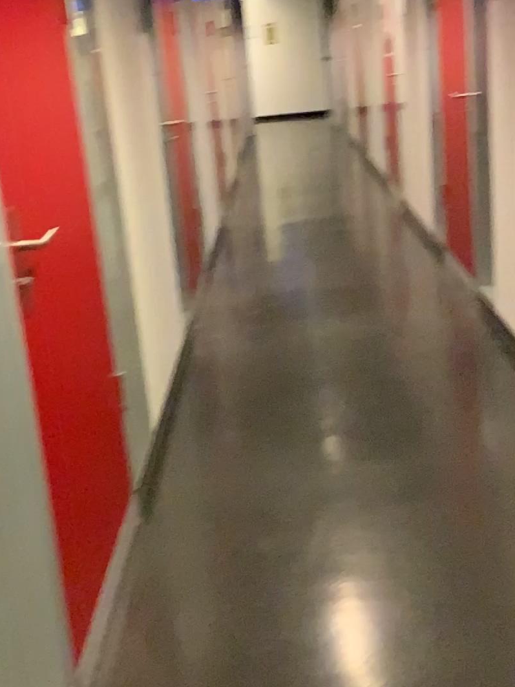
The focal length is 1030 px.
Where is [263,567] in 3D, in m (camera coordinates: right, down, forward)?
(0.02, 0.62, 2.87)

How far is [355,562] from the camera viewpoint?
285cm

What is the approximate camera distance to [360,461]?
11.5 feet

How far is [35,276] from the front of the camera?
2.15 meters

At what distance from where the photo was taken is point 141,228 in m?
3.91

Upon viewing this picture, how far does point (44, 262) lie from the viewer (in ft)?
7.21

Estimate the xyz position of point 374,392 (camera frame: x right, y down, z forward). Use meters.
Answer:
(0.47, 0.20, 4.11)

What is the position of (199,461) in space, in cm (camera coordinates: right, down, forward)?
(-20, 41, 364)

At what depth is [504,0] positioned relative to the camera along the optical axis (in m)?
4.22

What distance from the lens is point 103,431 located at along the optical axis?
2.77 meters

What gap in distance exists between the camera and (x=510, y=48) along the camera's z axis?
4.20 meters

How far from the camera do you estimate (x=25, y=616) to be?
6.55 ft
